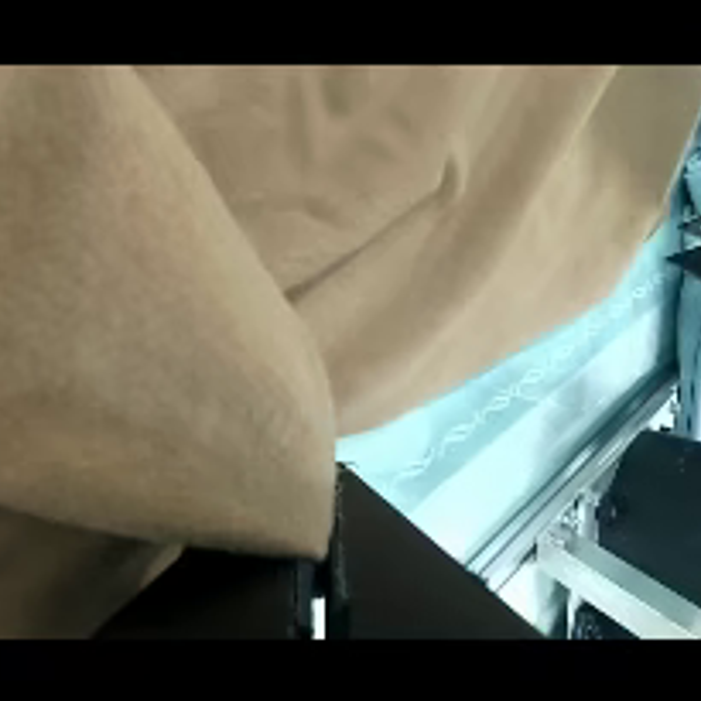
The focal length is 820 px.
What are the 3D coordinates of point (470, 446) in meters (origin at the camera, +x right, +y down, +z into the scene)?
(0.053, 0.042, 0.362)

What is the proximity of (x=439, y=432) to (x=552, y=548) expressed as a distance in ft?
0.394

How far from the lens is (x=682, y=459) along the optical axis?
475 millimetres

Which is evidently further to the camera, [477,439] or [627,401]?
[627,401]

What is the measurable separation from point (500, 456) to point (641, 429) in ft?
0.532

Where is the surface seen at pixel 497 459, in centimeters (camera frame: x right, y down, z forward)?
(6.9, 5.1, 38.7)

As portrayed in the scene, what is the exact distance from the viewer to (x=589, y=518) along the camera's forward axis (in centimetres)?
45.8

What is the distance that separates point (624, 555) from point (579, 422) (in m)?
0.077

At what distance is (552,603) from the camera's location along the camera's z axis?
1.542 feet

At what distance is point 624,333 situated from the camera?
492mm

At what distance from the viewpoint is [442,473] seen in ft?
1.137

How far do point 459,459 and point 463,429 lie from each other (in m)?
0.014

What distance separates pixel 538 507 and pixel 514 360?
3.70 inches

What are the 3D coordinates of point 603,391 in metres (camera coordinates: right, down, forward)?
(0.148, 0.024, 0.485)

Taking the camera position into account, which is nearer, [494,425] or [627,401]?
[494,425]

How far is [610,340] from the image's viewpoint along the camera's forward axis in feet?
1.565

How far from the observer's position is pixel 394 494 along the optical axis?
12.58 inches

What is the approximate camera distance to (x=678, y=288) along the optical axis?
56.3cm

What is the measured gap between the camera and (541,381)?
41.1 centimetres

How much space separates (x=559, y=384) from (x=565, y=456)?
52 mm
